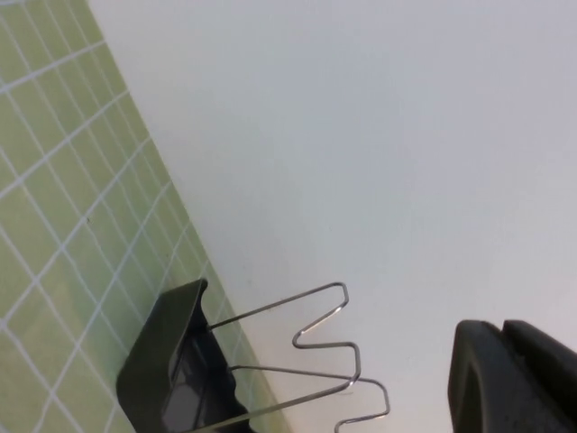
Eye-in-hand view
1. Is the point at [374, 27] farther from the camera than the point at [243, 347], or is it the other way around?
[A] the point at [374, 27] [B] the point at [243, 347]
[B] the point at [243, 347]
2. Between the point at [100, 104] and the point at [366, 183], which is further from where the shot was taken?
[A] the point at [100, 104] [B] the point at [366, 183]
[B] the point at [366, 183]
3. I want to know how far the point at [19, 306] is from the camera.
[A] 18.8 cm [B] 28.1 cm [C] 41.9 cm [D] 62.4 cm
[B] 28.1 cm
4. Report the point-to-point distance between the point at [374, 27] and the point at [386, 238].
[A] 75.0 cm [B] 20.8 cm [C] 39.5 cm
[B] 20.8 cm
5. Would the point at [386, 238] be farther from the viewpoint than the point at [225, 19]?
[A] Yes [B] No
[A] Yes
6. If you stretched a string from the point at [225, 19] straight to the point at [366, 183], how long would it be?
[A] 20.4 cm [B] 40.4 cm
[A] 20.4 cm
